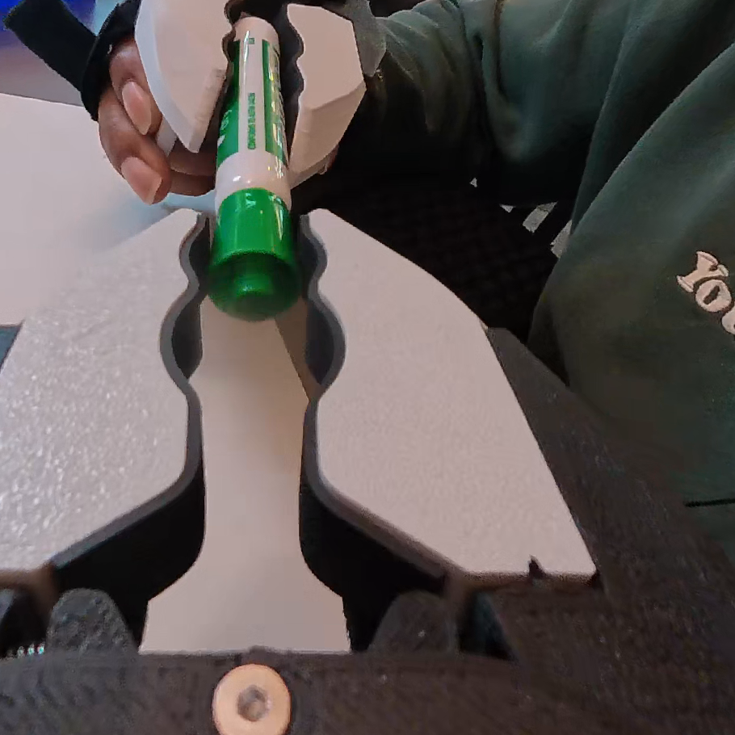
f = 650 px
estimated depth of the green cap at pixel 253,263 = 114 millimeters
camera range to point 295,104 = 165 millimeters
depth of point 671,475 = 270 millimeters
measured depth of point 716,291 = 276 millimeters
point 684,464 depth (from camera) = 269 millimeters
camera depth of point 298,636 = 207 millimeters
